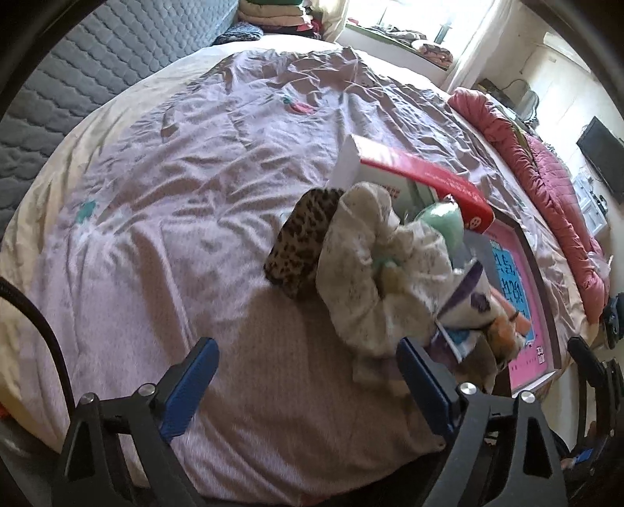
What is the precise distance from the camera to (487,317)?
0.401 ft

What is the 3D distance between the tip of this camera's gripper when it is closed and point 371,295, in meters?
0.047

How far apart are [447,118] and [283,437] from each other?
892mm

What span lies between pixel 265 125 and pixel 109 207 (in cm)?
24.2

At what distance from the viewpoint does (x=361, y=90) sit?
45.0 centimetres

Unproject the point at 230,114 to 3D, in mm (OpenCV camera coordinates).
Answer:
(-124, -248, 300)

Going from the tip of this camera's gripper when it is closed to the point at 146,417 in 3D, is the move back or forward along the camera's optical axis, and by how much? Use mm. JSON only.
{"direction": "back", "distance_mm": 80}

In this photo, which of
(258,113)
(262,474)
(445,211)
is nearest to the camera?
(262,474)

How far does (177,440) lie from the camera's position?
0.115 m

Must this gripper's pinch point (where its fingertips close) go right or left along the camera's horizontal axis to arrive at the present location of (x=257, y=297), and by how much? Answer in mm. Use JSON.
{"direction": "left", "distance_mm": 39}

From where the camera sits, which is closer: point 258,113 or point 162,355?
point 162,355

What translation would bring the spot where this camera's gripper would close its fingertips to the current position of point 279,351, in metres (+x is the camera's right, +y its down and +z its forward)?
(-0.021, 0.020, 0.029)

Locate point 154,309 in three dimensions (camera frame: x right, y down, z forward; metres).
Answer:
(-0.117, 0.028, 0.152)

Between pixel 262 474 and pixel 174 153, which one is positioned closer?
pixel 262 474

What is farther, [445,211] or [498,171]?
[498,171]

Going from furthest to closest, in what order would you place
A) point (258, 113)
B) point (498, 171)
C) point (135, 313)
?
point (498, 171) > point (258, 113) > point (135, 313)

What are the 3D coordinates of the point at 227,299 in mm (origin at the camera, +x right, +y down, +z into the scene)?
(-60, 20, 169)

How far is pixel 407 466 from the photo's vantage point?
150 millimetres

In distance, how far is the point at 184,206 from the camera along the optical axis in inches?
8.00

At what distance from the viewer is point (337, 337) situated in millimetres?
177

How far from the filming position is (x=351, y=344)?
5.76 inches

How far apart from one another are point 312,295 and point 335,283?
4.2cm

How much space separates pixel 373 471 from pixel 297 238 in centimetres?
19.8

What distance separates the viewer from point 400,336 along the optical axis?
137 millimetres

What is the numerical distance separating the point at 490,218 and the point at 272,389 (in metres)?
0.278

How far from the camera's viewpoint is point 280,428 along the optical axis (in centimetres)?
13.7

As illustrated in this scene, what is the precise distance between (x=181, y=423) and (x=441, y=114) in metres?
0.908
